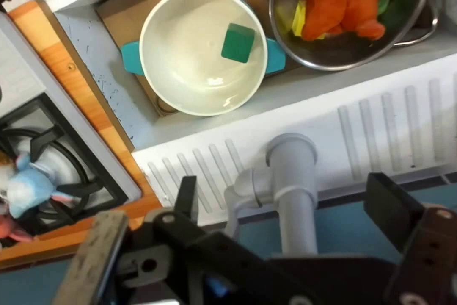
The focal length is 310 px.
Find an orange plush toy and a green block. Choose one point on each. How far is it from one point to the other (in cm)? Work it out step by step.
Orange plush toy: pixel (334, 16), depth ≈ 27.8 cm
Green block: pixel (240, 34), depth ≈ 30.0 cm
Difference in the image plane ≈ 8.4 cm
Depth difference = 30.0 - 27.8 = 2.2 cm
Straight-line distance = sqrt(difference in the image plane^2 + depth difference^2) = sqrt(8.4^2 + 2.2^2) = 8.7 cm
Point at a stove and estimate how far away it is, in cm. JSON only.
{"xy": [22, 117], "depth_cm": 30.1}
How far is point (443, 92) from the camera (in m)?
0.258
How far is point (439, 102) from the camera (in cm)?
26.3
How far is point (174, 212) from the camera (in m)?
0.118
